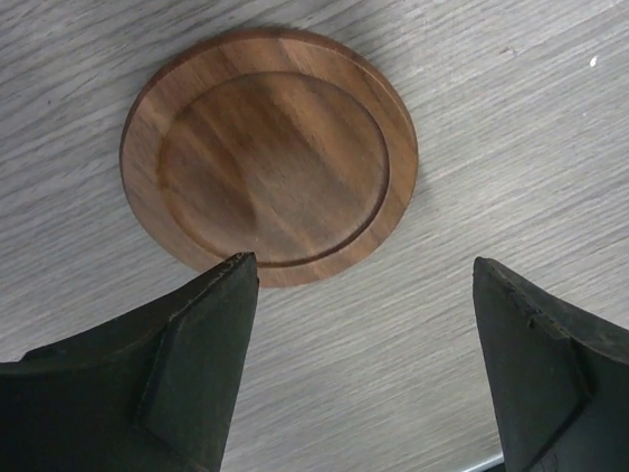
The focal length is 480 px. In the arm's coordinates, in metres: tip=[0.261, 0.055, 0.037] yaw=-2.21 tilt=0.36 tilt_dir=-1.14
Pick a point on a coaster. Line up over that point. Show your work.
Coaster: pixel (268, 156)
Going straight down, the gripper lands at: (353, 226)
Gap right in the image ≈ -0.026 m
Gap up in the image ≈ 0.030 m
Image right, in the arm's axes = (cos(yaw), sin(yaw)) = (cos(-2.21), sin(-2.21)) = (-0.597, -0.803)
Image up, in the arm's axes = (-sin(yaw), cos(yaw)) = (0.803, -0.597)
Move = gap right × image right + gap up × image up = -0.026 × (-0.597, -0.803) + 0.030 × (0.803, -0.597) = (0.040, 0.003) m
New position = tip + move = (0.261, 0.055) + (0.040, 0.003) = (0.301, 0.058) m
Length of the move = √(0.040² + 0.003²) = 0.040 m
Already lined up (within 0.02 m)? 0.040 ≥ 0.02, so no
